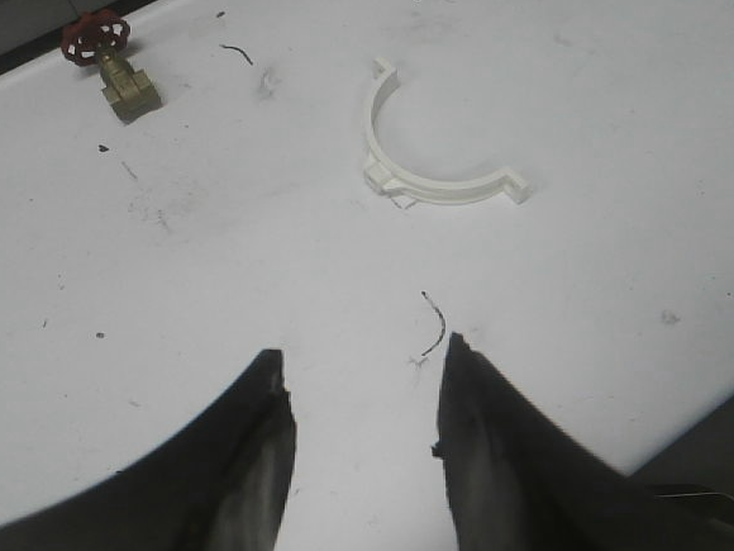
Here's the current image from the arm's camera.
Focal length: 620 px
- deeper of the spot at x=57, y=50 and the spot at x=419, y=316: the spot at x=57, y=50
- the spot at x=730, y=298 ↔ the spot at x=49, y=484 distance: 16.3 inches
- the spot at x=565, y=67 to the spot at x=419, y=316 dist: 8.8 inches
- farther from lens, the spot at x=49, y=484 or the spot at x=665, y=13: the spot at x=665, y=13
